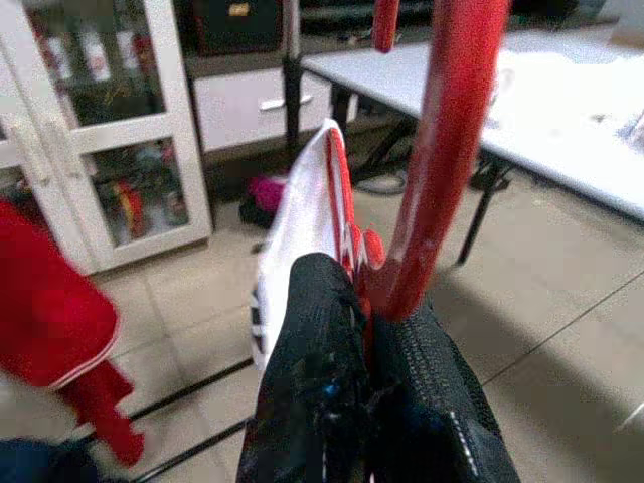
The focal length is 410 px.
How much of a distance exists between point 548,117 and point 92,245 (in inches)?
44.69

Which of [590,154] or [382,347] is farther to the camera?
[590,154]

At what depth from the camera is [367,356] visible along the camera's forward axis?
0.070m

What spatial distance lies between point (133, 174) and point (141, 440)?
708 millimetres

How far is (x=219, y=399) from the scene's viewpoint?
91.5 centimetres

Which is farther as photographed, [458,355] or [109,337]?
[109,337]

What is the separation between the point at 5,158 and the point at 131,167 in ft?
0.910

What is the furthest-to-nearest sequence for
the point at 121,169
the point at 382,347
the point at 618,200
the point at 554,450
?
the point at 121,169 → the point at 554,450 → the point at 618,200 → the point at 382,347

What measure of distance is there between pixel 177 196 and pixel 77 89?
387 millimetres

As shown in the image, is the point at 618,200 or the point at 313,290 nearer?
the point at 313,290

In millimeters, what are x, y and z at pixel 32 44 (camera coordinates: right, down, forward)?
(-610, -407, 847)

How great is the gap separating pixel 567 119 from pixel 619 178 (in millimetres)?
128

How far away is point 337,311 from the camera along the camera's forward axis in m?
0.068

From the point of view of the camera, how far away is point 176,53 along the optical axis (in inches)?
39.56

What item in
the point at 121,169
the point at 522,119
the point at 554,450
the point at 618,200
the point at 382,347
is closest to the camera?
the point at 382,347

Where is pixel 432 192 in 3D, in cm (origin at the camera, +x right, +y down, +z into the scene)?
(1.6, -0.7, 5.8)

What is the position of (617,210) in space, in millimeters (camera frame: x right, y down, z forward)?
(248, -23, 340)

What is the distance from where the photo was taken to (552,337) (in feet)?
3.520

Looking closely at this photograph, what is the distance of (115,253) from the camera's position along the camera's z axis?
3.872ft

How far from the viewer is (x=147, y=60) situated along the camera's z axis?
1.004 m

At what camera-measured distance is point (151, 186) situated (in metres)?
1.177

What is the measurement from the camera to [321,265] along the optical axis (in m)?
0.083

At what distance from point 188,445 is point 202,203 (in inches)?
27.17
